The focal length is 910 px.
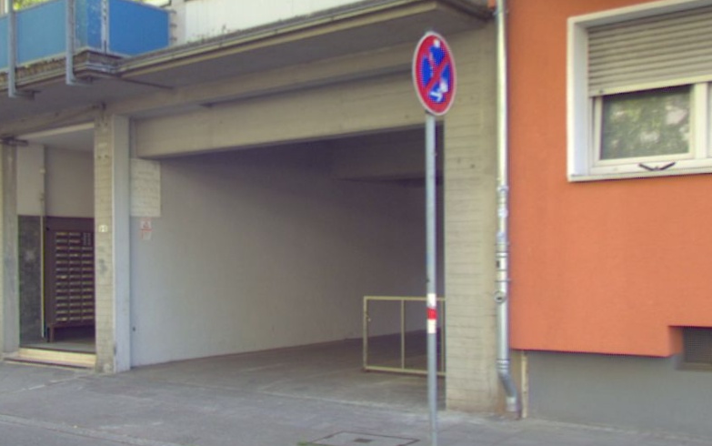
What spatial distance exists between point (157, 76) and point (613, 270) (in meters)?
5.38

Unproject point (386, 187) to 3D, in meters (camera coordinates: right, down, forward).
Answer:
(0.53, -0.64, 17.52)

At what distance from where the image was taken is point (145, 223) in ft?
40.3

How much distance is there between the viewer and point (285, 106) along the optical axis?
35.4 ft

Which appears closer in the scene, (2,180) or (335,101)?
(335,101)

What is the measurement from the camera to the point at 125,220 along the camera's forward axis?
38.7 feet

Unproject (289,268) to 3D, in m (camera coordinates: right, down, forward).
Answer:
(-1.11, 0.73, 14.99)

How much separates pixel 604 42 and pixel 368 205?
8.95 metres

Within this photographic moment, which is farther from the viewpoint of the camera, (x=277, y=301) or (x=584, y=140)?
(x=277, y=301)

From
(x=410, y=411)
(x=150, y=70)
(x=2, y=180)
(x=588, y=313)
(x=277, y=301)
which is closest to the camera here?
(x=588, y=313)

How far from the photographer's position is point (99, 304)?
14.3 metres

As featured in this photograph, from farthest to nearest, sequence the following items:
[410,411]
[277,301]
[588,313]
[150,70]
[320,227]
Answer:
[320,227]
[277,301]
[150,70]
[410,411]
[588,313]

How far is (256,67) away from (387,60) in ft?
5.24

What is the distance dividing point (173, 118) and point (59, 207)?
3603mm

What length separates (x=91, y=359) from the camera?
40.3ft

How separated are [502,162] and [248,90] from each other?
3442 millimetres

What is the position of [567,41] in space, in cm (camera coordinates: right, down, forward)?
(176, -149, 816)

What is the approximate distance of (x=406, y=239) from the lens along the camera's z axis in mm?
18022

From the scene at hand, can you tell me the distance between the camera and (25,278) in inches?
525

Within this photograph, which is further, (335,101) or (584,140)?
(335,101)

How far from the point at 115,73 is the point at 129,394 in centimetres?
362

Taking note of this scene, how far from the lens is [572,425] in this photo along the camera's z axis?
8093mm

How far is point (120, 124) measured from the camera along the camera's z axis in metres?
11.8
